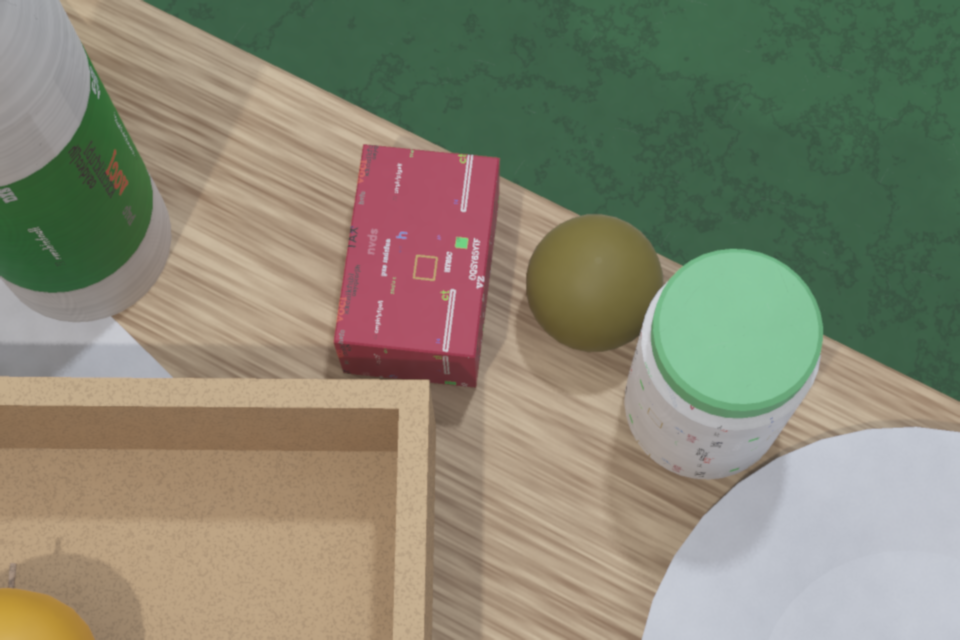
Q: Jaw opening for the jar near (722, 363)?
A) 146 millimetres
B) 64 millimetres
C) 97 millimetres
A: B
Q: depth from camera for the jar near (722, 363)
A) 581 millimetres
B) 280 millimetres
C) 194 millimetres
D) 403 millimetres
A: A
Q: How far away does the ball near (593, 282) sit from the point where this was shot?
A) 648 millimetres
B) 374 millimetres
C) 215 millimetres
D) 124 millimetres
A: A
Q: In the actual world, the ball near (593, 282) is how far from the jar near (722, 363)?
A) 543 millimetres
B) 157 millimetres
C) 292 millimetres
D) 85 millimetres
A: D
